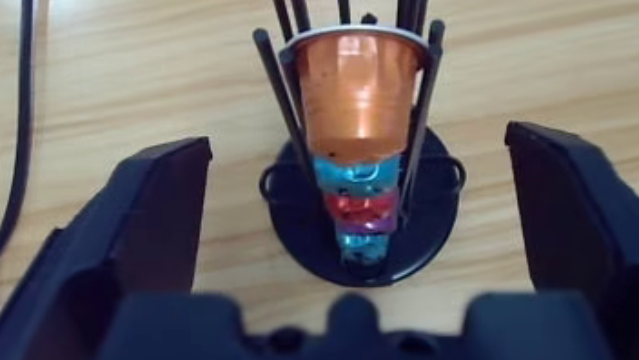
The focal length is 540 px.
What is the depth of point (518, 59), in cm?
34.6
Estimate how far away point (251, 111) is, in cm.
33.8
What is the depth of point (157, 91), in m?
0.34
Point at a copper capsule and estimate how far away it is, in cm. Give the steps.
Pixel: (358, 70)
Edge pixels: (358, 26), (358, 162)
Size in pixels = 162 − 26 = 136 px
Actual size ≈ 3.1 cm
Depth = focal length × actual size ÷ size in pixels = 540 × 3.1 ÷ 136 = 12.3 cm
